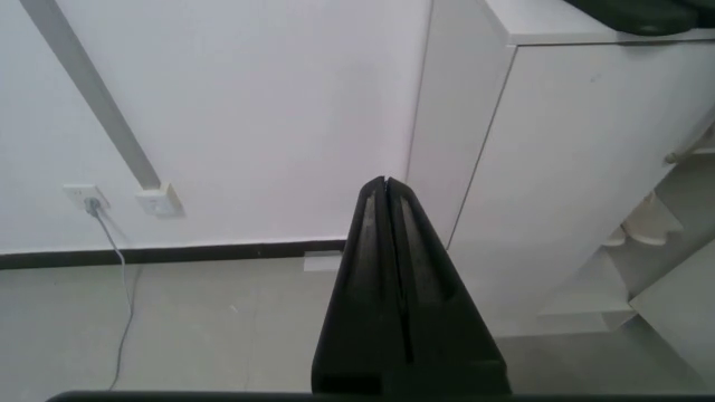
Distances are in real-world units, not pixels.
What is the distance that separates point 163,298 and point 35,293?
364mm

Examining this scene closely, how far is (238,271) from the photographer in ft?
3.549

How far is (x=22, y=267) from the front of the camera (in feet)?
3.448

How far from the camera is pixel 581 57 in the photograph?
1.161ft

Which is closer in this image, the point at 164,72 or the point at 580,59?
the point at 580,59

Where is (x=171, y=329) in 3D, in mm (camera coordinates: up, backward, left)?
(-332, -977, 491)

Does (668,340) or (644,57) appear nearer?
(644,57)

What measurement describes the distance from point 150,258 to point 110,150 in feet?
1.339

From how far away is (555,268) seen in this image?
69.0cm

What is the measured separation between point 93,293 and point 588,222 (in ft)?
4.030

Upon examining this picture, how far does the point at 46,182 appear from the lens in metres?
0.829

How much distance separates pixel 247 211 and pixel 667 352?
4.024ft

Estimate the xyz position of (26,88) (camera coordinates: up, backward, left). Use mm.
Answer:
(220, -662, 602)

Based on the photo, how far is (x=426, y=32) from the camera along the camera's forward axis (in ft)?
2.091

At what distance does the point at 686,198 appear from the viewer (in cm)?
73.8

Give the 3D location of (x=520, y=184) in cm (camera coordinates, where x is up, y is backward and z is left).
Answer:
(3.1, -49.3, -22.9)

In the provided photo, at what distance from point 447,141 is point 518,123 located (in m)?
0.156

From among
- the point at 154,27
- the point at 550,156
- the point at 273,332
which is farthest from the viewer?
the point at 273,332

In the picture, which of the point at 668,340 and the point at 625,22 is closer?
the point at 625,22

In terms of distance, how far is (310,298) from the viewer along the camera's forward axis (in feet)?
3.427

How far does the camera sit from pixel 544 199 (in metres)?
0.521

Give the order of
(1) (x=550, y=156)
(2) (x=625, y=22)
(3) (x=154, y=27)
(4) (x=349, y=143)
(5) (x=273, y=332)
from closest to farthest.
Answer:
1. (2) (x=625, y=22)
2. (1) (x=550, y=156)
3. (3) (x=154, y=27)
4. (4) (x=349, y=143)
5. (5) (x=273, y=332)

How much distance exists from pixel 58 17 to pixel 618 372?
146.0cm
